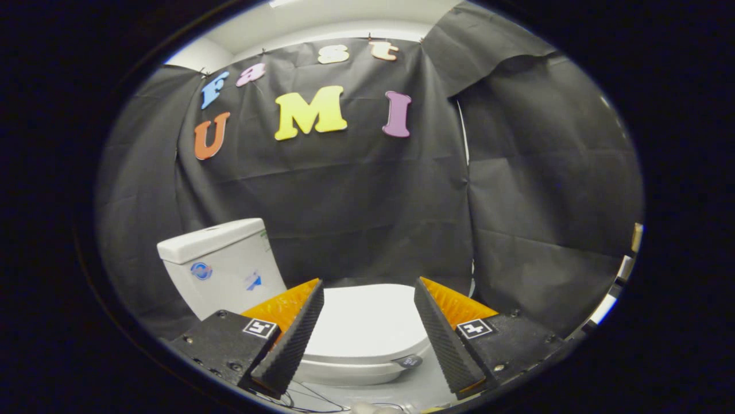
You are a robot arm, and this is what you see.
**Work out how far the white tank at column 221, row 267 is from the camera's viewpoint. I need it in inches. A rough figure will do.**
11in

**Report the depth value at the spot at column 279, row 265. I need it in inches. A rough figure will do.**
41in

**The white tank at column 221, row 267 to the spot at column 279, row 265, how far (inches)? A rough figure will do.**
32in

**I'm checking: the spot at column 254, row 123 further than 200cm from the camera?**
no

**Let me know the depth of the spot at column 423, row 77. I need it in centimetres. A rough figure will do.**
82cm

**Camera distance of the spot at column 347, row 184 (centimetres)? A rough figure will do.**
97cm

